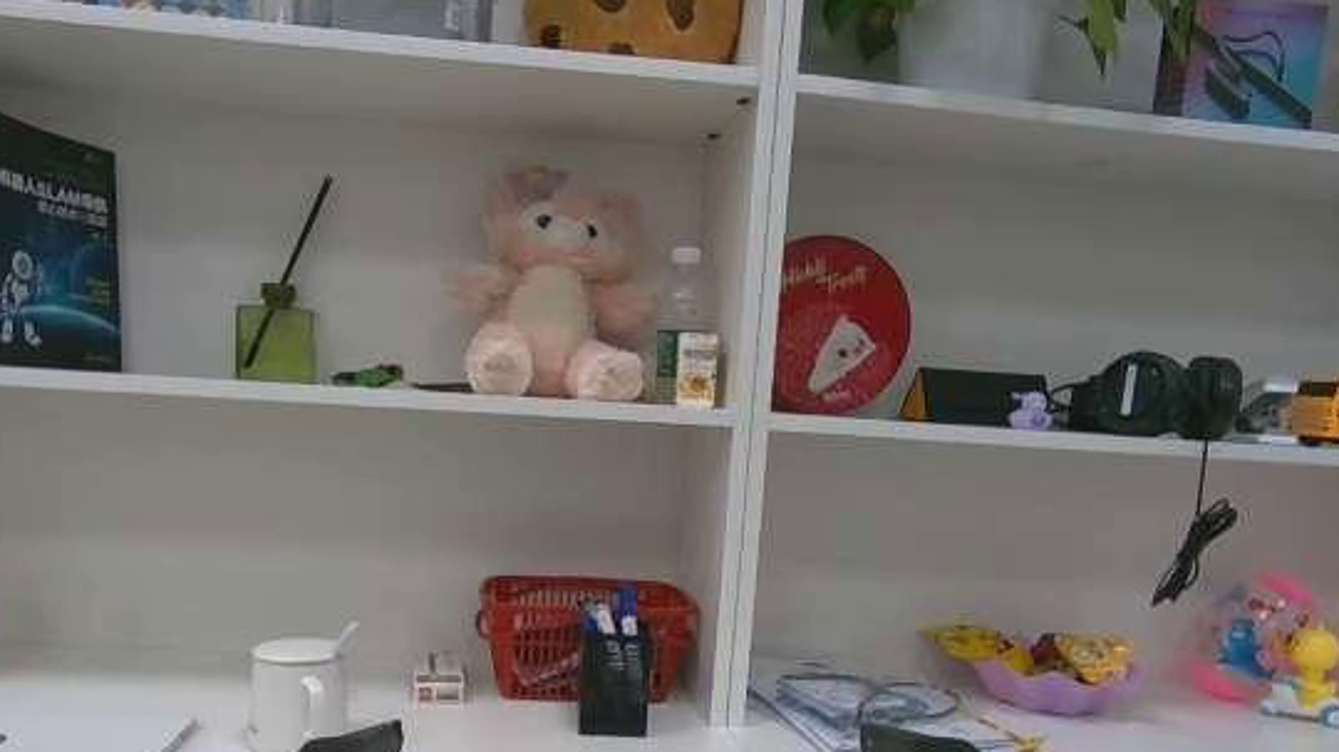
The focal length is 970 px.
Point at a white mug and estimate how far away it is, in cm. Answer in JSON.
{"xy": [293, 698], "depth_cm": 88.4}
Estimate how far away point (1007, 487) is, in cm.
131.4
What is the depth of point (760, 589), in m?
1.29
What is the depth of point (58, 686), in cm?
106.2
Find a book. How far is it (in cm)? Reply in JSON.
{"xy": [38, 241], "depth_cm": 103.5}
